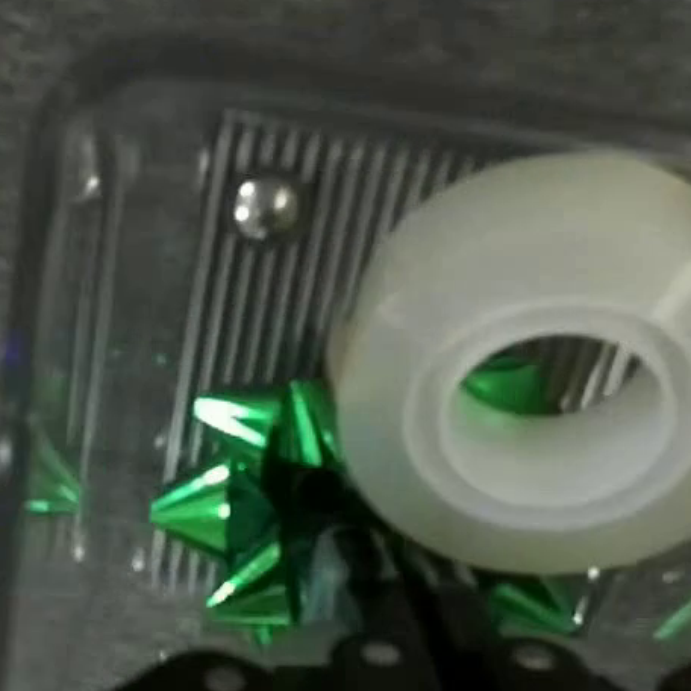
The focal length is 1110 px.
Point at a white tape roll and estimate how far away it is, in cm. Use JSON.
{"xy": [573, 246], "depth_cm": 13.5}
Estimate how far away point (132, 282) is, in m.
0.175
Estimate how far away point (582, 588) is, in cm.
19.4
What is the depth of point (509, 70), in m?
0.161
